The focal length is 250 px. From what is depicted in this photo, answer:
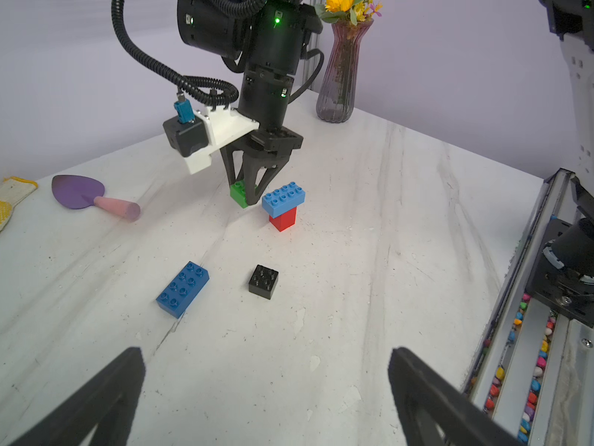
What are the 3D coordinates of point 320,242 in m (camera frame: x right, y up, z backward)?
(0.036, -0.030, -0.414)

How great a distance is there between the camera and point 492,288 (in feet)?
1.289

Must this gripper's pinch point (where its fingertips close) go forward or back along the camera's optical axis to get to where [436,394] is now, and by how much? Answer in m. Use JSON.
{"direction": "back", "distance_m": 0.018}

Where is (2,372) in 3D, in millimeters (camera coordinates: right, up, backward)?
(-321, -153, -241)

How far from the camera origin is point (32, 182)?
42.0 centimetres

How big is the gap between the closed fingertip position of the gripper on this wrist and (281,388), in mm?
211

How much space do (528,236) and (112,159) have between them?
0.820m

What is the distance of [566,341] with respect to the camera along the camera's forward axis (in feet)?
1.155

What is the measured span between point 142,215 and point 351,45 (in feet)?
1.971

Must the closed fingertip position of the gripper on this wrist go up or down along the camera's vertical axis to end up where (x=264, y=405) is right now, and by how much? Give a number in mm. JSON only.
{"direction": "down", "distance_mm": 127}

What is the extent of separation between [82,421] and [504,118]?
33.98 inches

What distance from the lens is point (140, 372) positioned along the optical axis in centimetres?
8.9

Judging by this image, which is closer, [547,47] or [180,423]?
[180,423]

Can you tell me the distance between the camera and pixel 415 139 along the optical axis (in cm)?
68.8

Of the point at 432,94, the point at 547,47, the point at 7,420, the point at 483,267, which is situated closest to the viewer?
the point at 7,420

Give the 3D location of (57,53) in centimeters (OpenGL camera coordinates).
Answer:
(-43.8, 28.9, -40.8)

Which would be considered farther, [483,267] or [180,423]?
[483,267]

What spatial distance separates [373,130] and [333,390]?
2.007ft

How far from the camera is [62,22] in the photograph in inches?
15.58

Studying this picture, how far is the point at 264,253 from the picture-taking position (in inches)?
15.26

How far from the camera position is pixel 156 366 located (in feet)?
0.873

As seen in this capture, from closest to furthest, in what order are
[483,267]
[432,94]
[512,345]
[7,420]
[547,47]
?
[7,420], [512,345], [483,267], [547,47], [432,94]

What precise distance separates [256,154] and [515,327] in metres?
0.393

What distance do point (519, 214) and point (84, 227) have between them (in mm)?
781

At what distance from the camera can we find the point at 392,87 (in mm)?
760

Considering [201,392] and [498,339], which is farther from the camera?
[498,339]

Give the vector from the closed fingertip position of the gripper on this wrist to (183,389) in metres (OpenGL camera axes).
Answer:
(-0.112, -0.117, -0.161)
